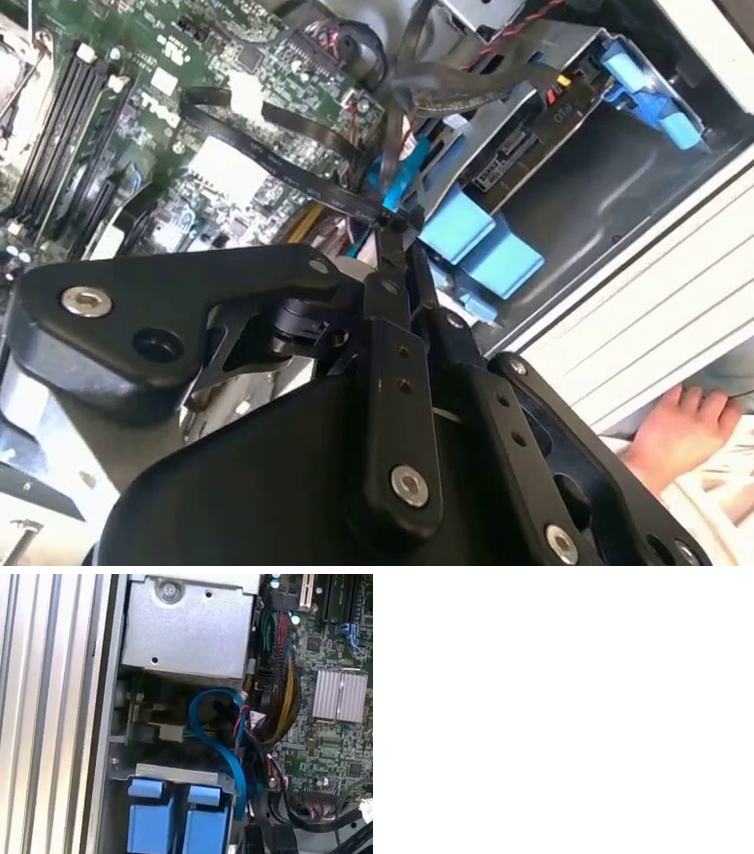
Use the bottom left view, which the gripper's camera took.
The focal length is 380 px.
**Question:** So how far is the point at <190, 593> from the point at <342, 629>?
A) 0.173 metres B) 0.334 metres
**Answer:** A

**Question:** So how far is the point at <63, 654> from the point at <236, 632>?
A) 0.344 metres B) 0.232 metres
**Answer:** B

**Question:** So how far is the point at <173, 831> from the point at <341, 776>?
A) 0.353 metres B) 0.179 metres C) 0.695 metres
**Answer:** B

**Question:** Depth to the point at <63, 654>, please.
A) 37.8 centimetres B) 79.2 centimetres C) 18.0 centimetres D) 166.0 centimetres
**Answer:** A

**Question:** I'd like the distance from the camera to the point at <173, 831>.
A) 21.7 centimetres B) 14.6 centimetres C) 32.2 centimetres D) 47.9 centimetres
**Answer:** A

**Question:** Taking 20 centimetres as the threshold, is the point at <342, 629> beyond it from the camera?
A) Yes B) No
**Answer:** A

